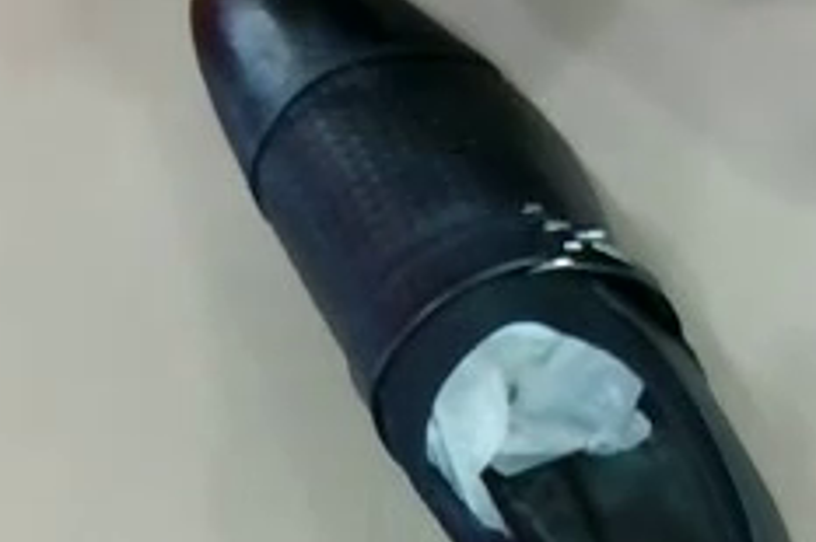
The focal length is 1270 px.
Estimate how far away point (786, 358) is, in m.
0.39
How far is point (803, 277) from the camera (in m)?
0.39
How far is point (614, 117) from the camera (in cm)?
39.5
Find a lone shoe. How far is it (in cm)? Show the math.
Pixel: (502, 382)
Edges: (361, 391), (618, 255)
Span in the image = √((618 − 361)² + (391 − 255)²) = 291 px
True span ≈ 7.4 cm
Depth = focal length × true span / span in the image = 1270 × 7.4 / 291 = 32.3 cm
